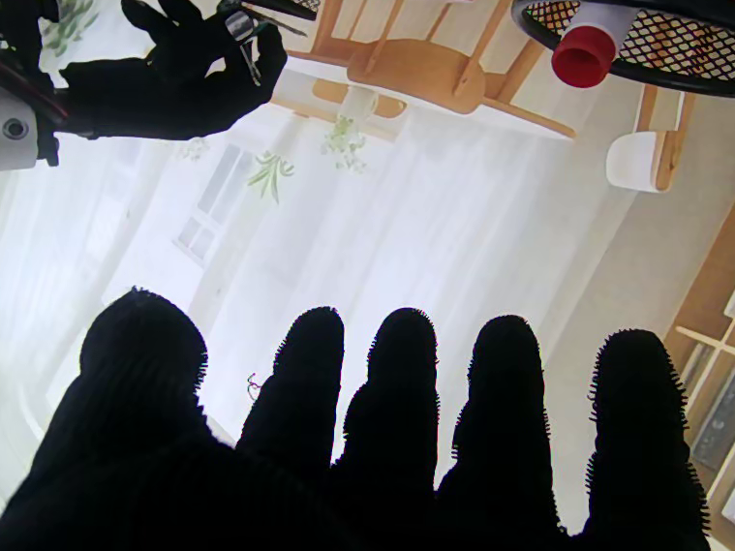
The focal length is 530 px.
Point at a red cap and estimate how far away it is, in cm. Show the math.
Pixel: (585, 52)
Edges: (559, 44), (609, 69)
Span in pixels = sqrt((609 - 559)^2 + (69 - 44)^2) = 56 px
True span ≈ 1.4 cm
Distance from the camera = focal length * true span / span in pixels = 530 * 1.4 / 56 = 13.2 cm
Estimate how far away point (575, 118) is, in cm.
44.4
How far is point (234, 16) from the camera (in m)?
0.37
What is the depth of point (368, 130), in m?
0.55
